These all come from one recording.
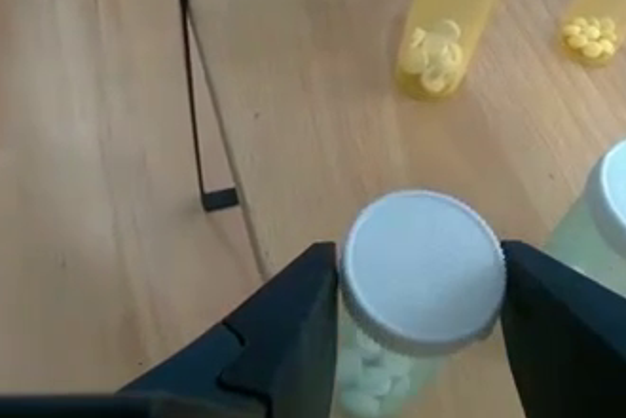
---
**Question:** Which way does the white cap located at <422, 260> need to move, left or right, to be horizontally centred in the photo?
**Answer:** left

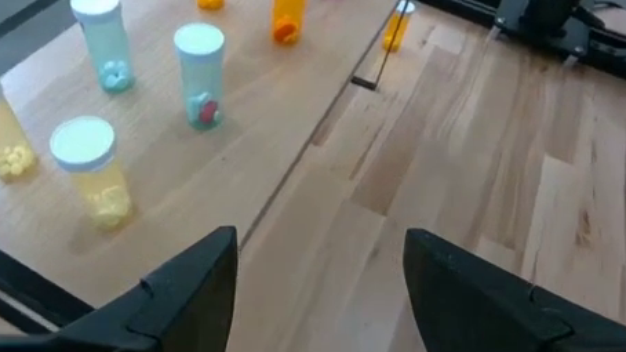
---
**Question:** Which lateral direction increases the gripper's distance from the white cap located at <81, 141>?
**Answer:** right

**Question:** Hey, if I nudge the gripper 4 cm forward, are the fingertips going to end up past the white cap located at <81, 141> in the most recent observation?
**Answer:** No.

